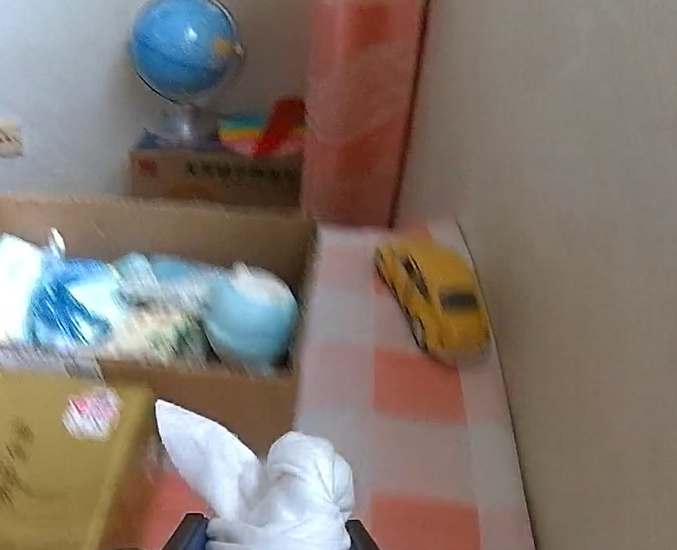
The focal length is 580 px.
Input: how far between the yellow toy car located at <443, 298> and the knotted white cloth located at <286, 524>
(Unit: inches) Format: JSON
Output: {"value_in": 10}
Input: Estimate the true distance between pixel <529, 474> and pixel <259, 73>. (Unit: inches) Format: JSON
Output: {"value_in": 42}
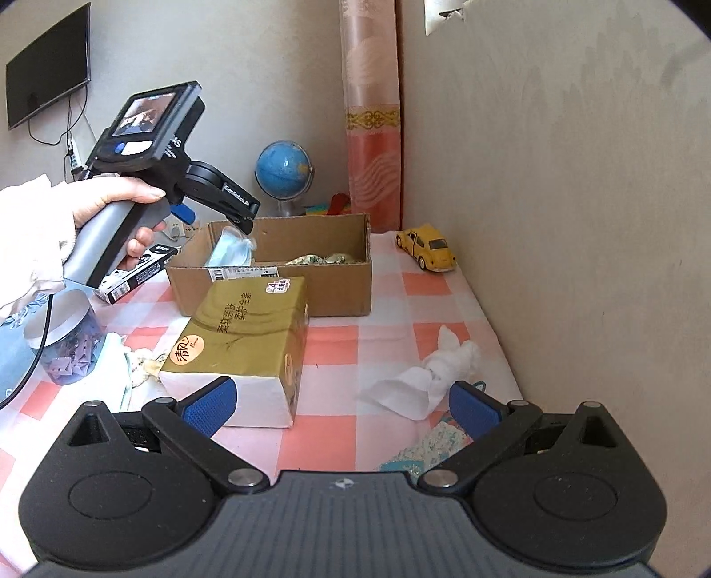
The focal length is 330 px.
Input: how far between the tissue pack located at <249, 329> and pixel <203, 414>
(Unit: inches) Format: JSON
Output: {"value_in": 6}
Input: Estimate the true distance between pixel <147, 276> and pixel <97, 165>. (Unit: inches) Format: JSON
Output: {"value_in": 11}
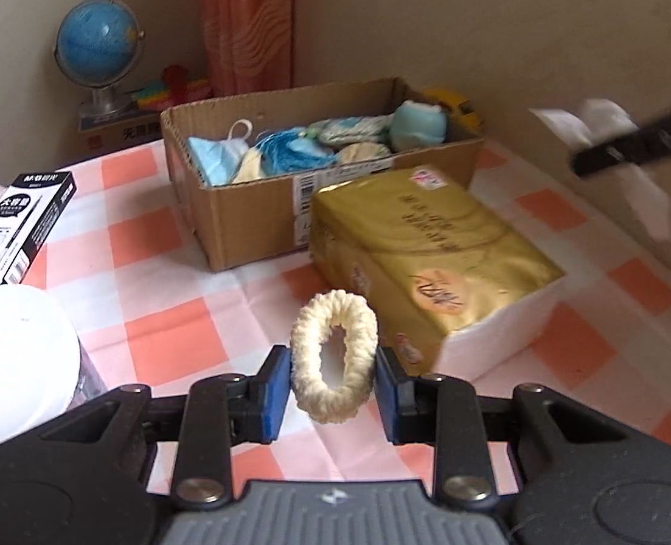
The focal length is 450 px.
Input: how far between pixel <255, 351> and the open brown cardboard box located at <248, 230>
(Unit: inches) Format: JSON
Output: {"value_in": 3}
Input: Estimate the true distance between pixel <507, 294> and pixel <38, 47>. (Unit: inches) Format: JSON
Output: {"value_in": 48}
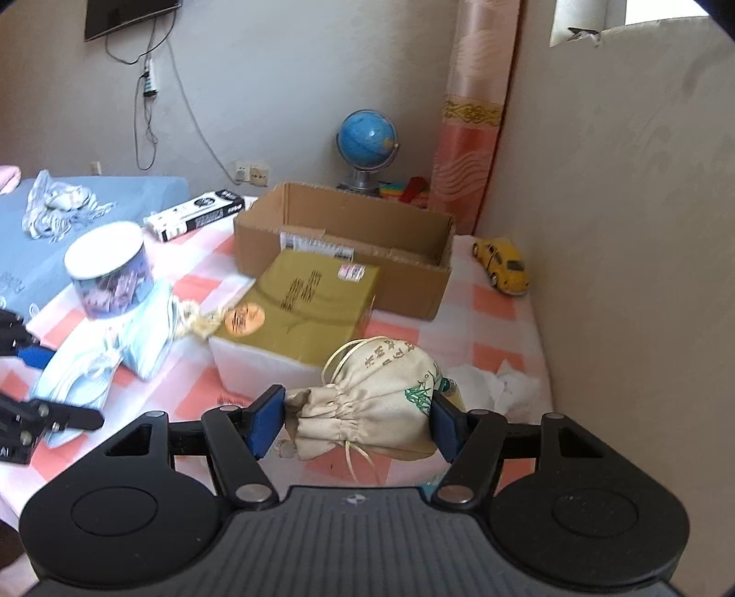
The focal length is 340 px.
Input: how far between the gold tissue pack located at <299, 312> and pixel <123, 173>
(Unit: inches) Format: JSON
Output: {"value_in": 75}
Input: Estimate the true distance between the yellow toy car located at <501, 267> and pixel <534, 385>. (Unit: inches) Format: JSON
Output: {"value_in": 8}
